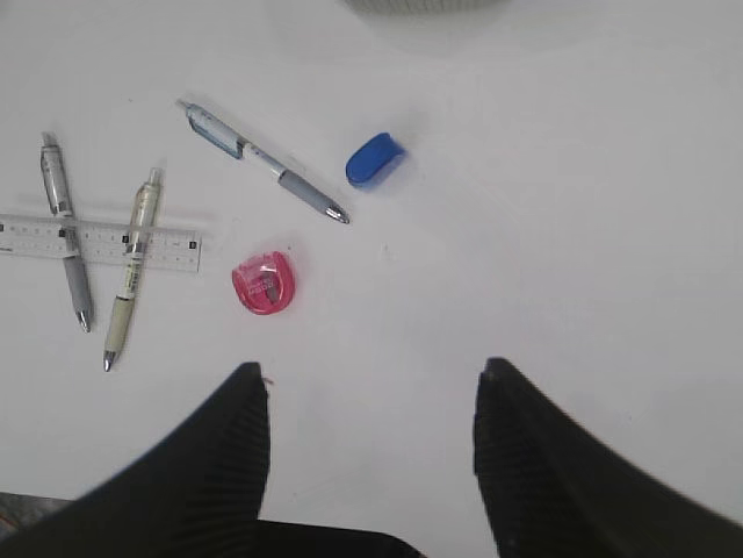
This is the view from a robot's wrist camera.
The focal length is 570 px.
Compute the distance from the fingertips to the pink pencil sharpener @ (x=264, y=278).
1: 272 mm
2: 591 mm
3: 58 mm
4: 125 mm
1: 272 mm
